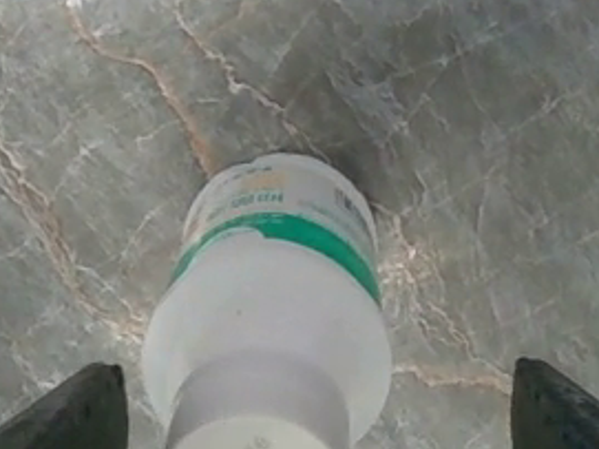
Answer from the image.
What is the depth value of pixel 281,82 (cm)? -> 22.0 centimetres
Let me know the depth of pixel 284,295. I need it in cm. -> 15.8 centimetres
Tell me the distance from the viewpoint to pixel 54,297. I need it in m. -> 0.241 metres
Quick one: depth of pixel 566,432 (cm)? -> 11.1 centimetres
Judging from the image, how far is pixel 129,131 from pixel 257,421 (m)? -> 0.107 metres
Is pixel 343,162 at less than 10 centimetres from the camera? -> no
